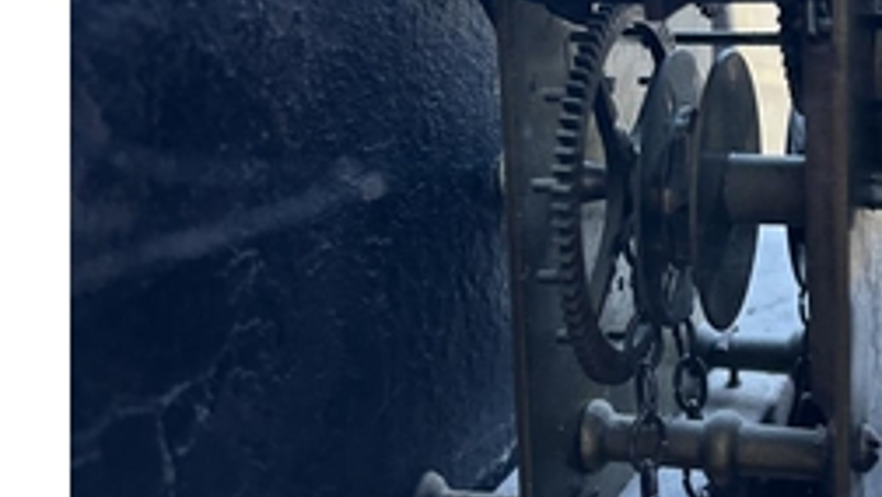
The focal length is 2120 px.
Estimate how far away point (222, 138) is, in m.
0.38
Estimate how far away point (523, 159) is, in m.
0.42
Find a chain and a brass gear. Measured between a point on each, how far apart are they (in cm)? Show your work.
Chain: pixel (649, 488), depth ≈ 43.3 cm
Brass gear: pixel (600, 190), depth ≈ 41.9 cm
Difference across the image ≈ 6.2 cm
Depth difference = 43.3 − 41.9 = 1.4 cm
Straight-line distance = √(difference across the image² + depth difference²) = √(6.2² + 1.4²) = 6.4 cm
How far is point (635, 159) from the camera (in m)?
0.43
